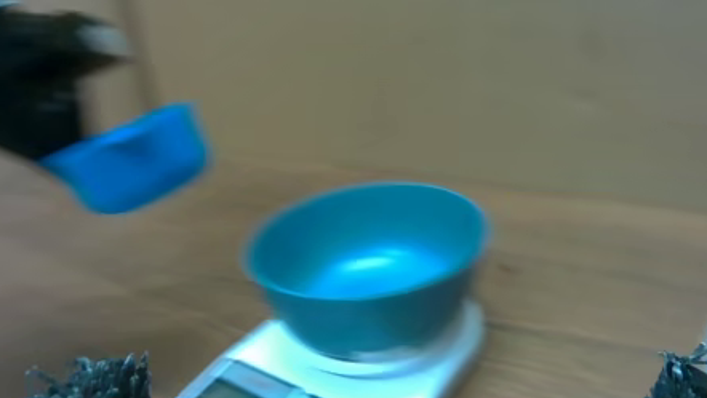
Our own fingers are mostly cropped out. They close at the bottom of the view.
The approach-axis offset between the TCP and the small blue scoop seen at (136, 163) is nine inches.
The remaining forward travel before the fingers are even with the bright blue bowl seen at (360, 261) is twelve inches.
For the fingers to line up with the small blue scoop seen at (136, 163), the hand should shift seven inches left.
